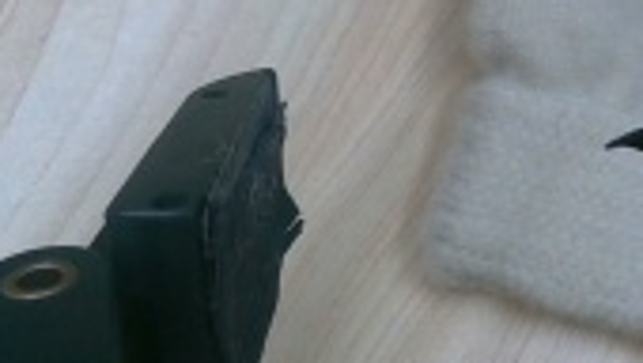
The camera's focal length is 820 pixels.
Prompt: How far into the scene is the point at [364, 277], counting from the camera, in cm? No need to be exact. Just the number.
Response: 20

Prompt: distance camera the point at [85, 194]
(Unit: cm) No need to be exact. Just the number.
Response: 20

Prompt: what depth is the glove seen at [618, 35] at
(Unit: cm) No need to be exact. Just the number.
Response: 19

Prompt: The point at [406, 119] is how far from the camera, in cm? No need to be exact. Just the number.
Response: 21

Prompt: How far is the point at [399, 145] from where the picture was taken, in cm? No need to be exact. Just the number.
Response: 21

